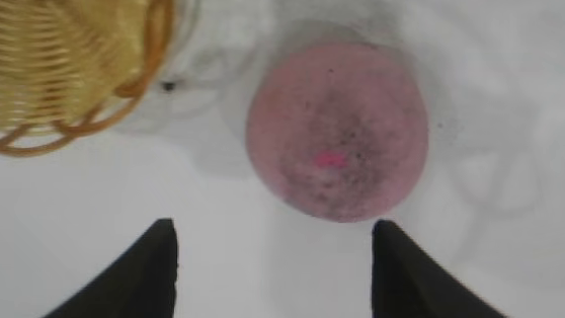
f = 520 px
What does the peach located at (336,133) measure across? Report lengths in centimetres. The peach located at (336,133) is roughly 6 centimetres across.
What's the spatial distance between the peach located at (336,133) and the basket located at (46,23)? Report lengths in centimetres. In the real scene, the peach located at (336,133) and the basket located at (46,23) are separated by 11 centimetres, point to point.
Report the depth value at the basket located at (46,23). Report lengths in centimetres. In camera coordinates, the basket located at (46,23) has a depth of 19 centimetres.
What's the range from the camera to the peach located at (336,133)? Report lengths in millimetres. The camera is separated from the peach located at (336,133) by 157 millimetres.
